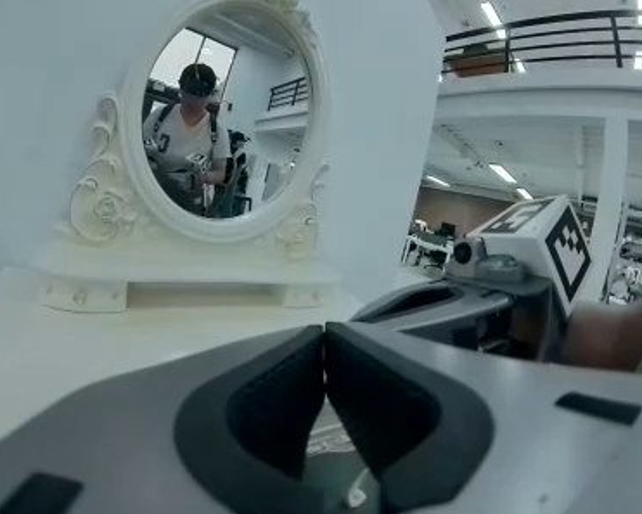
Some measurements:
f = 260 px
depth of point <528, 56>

about 2036 millimeters

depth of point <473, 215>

about 4548 millimeters

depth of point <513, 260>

about 161 millimeters

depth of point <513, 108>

about 2037 millimeters

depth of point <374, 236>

about 1035 millimeters

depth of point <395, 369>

about 78 millimeters

